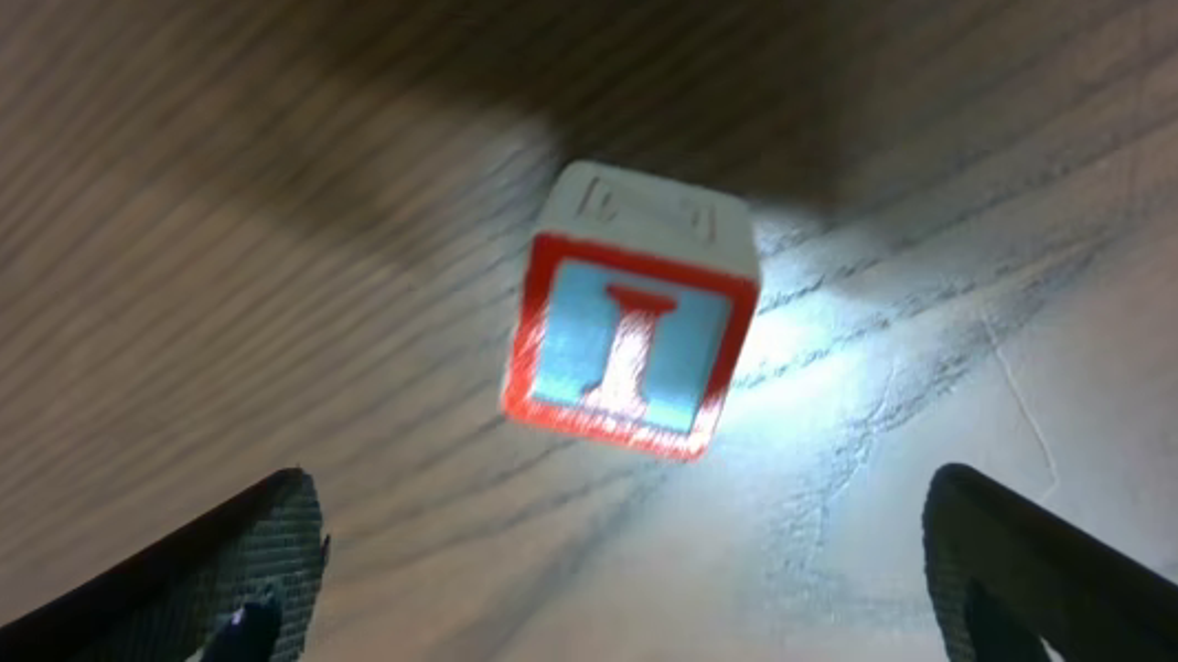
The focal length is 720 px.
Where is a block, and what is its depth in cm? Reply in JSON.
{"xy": [643, 285], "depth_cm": 8.8}
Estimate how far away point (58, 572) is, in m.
0.171
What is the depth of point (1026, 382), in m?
0.123
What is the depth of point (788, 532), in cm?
14.2
